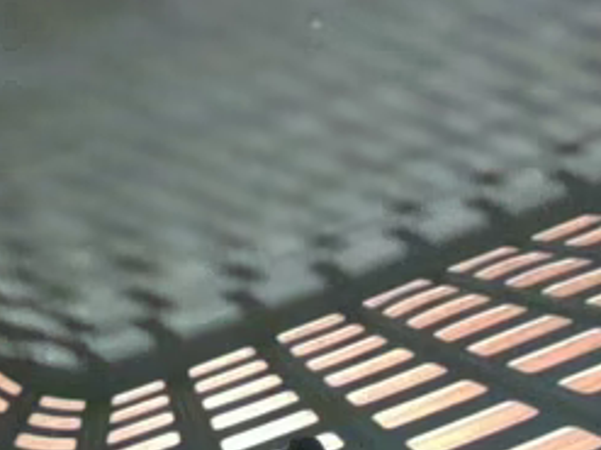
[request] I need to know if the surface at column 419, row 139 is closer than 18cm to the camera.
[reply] no
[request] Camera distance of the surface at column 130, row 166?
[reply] 31cm
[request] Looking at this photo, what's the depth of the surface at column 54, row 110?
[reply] 31cm
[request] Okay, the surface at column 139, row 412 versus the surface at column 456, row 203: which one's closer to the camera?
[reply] the surface at column 139, row 412
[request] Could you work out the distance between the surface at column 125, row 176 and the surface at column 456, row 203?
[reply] 14cm
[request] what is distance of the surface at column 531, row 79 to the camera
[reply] 35cm
